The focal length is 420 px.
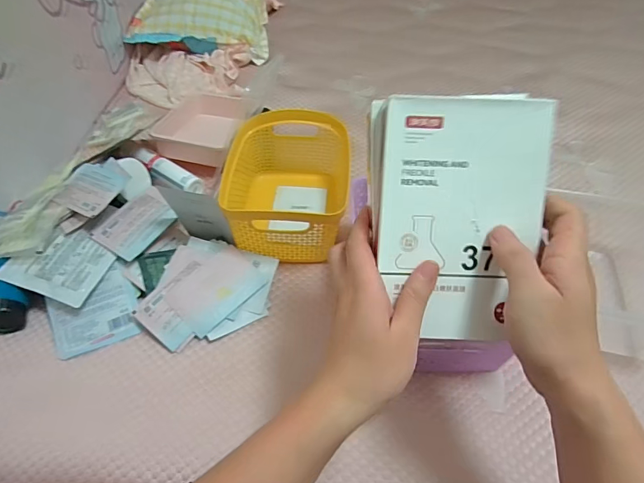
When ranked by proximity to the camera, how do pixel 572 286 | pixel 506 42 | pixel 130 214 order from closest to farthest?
pixel 572 286 → pixel 130 214 → pixel 506 42

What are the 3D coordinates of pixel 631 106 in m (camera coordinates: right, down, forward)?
(0.620, -0.271, 0.916)

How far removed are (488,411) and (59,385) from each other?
1.614 feet

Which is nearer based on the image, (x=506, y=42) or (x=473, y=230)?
(x=473, y=230)

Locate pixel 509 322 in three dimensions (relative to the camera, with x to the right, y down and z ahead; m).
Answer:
(0.131, 0.058, 0.306)

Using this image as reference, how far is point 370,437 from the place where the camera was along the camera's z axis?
437 mm

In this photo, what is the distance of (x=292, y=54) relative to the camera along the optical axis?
1079 millimetres

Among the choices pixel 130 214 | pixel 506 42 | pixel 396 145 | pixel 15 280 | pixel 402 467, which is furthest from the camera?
pixel 506 42

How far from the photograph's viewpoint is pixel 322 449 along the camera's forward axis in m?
0.283

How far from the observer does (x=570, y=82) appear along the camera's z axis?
3.164 feet

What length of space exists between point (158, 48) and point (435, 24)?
2.381 feet

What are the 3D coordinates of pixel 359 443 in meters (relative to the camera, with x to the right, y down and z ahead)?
(0.038, 0.212, 0.435)

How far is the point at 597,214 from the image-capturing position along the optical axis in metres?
0.693

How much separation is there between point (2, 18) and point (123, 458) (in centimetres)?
64.0

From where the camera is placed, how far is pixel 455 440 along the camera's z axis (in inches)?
17.51

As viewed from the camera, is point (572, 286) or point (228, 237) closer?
point (572, 286)

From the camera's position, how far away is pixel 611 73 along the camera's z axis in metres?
0.989

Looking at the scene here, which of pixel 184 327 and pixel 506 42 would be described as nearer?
pixel 184 327

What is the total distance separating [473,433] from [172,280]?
15.62 inches

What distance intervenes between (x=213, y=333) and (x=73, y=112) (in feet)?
1.794

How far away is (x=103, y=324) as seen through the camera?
0.513m

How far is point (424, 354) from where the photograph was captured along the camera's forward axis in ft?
1.556

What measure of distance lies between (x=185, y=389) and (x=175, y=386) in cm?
1.3
